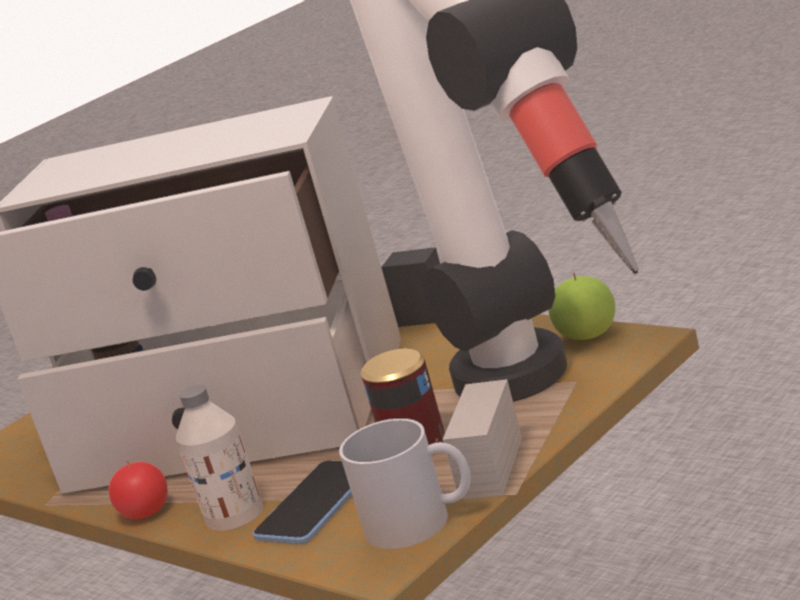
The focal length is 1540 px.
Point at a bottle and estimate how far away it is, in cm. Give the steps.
Position in the image: (216, 462)
Edge pixels: (191, 386), (237, 526)
Apparent size = √((237 - 191)² + (526 - 386)²) = 147 px
Real size ≈ 16.4 cm
Distance = focal length × real size / apparent size = 1540 × 16.4 / 147 = 171.8 cm
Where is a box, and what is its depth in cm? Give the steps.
Position in the image: (409, 284)
Edge pixels: (408, 250), (417, 324)
Apparent size = √((417 - 408)² + (324 - 250)²) = 75 px
Real size ≈ 10.2 cm
Distance = focal length × real size / apparent size = 1540 × 10.2 / 75 = 209.4 cm
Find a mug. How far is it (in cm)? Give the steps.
Position in the image: (399, 482)
Edge pixels: (391, 419), (428, 538)
Apparent size = √((428 - 391)² + (538 - 419)²) = 125 px
Real size ≈ 13.1 cm
Distance = focal length × real size / apparent size = 1540 × 13.1 / 125 = 161.4 cm
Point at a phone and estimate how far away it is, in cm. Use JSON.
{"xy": [307, 506], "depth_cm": 169.0}
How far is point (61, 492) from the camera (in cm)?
188.1
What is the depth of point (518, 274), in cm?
178.8
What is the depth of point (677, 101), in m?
4.742
